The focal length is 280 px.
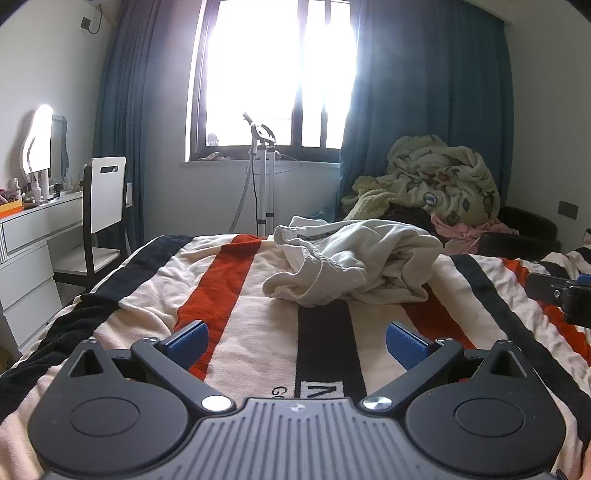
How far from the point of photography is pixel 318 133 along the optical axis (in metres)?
1.79

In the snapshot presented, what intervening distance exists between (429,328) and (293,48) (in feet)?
6.60

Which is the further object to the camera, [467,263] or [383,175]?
[383,175]

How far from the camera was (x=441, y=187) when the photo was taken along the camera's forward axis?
1.37m

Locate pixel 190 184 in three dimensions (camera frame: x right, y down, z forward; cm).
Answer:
(-73.3, -50.4, 176.5)

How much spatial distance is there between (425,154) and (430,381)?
5.393ft

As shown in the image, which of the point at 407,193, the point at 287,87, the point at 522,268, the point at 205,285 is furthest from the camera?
the point at 287,87

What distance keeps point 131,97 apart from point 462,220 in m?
2.28

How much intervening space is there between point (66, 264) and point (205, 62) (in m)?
1.67

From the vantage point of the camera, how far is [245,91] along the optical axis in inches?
66.76

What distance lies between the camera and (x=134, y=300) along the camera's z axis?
0.40 m

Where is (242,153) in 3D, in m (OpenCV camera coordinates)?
(-0.375, -0.721, 1.782)

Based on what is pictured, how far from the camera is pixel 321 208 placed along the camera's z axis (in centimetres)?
175.6

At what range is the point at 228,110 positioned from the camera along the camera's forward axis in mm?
1743

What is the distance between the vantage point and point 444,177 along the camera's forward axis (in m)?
1.35

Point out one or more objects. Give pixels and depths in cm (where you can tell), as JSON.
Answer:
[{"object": "white desk", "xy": [33, 236]}, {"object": "crumpled cream-white garment", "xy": [355, 262], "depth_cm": 43.0}, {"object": "garment steamer stand", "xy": [264, 177], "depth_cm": 159.7}]

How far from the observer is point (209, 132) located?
1.79m

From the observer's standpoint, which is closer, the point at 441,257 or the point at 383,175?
the point at 441,257
